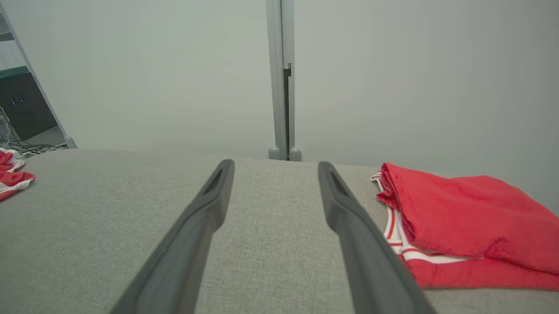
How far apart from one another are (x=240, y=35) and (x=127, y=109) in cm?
53.1

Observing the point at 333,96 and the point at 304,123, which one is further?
the point at 304,123

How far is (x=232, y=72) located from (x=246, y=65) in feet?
0.17

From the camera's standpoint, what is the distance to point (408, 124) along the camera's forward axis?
1.886 feet

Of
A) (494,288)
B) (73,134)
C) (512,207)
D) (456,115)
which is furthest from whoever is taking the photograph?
(73,134)

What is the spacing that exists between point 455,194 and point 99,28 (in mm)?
987

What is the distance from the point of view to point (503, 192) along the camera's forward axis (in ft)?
0.88

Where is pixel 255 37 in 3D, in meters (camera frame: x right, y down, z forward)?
(-0.059, -0.311, 0.559)

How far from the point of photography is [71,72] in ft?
2.49

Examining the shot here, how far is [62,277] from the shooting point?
0.21 m

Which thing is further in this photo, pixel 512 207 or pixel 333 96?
pixel 333 96

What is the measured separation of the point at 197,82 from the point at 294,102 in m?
0.31

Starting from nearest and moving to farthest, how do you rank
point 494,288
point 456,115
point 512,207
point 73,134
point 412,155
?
1. point 494,288
2. point 512,207
3. point 456,115
4. point 412,155
5. point 73,134

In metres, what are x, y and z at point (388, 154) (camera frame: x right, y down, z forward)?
(0.330, -0.002, 0.631)

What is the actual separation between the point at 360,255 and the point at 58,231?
37.7cm

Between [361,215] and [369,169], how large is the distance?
341mm

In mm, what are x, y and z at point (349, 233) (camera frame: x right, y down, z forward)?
(24, 27, 72)

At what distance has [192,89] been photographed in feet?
2.22

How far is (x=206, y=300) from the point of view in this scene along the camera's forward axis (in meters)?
0.19

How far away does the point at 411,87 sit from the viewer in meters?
0.53

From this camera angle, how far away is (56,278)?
0.21m

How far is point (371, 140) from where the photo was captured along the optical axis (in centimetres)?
62.1

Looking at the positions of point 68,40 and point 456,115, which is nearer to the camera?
point 456,115
